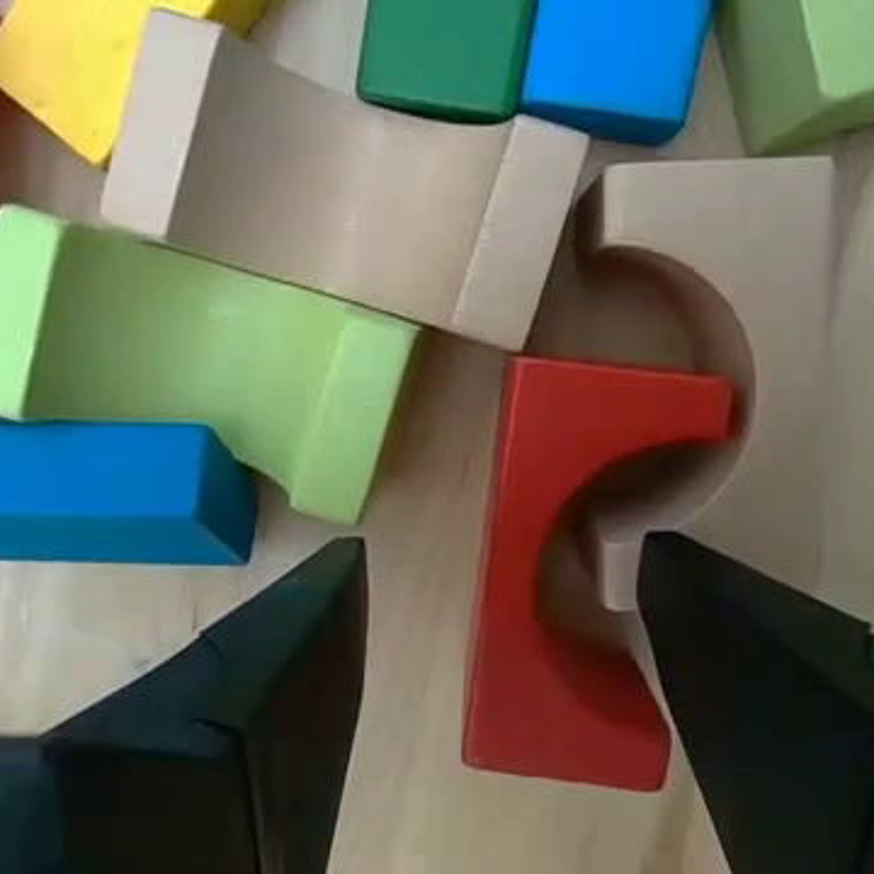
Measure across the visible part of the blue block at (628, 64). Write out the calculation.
Physical span ≈ 2.2 cm
Edges: (530, 48), (695, 76)
Span in the image = √((695 − 530)² + (76 − 48)²) = 167 px
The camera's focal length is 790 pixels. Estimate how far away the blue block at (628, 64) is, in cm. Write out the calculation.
Depth = focal length × physical span ÷ span in the image = 790 × 2.2 ÷ 167 = 10.4 cm
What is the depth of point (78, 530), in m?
0.11
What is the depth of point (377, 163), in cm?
10.7
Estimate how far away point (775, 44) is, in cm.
10.5
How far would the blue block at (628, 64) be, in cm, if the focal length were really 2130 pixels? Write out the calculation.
Depth = focal length × physical span ÷ span in the image = 2130 × 2.2 ÷ 167 = 28.1 cm
